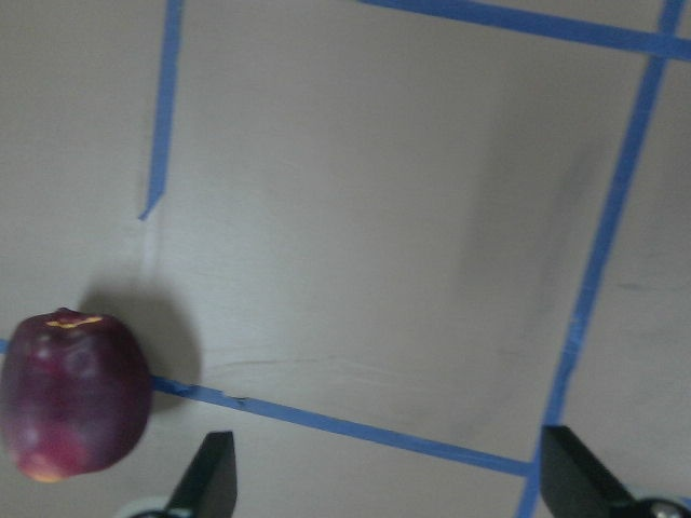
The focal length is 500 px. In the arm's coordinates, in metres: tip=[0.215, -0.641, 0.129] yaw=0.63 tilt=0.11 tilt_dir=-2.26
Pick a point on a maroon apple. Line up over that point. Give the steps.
Maroon apple: pixel (76, 383)
Where the gripper would land: (393, 329)
Error right in the picture ≈ -0.169 m
Error up in the picture ≈ -0.019 m
Picture right, in the arm's axes = (cos(yaw), sin(yaw)) = (cos(0.63), sin(0.63)) = (0.808, 0.589)
Picture up, in the arm's axes = (-sin(yaw), cos(yaw)) = (-0.589, 0.808)
Move = error right × picture right + error up × picture up = -0.169 × (0.808, 0.589) + (-0.019) × (-0.589, 0.808) = (-0.125, -0.115) m
Target = tip + move = (0.215, -0.641) + (-0.125, -0.115) = (0.090, -0.756) m
Length of the move = √((-0.125)² + (-0.115)²) = 0.170 m
Lined up to begin with (within 0.02 m)? 0.170 ≥ 0.02, so no
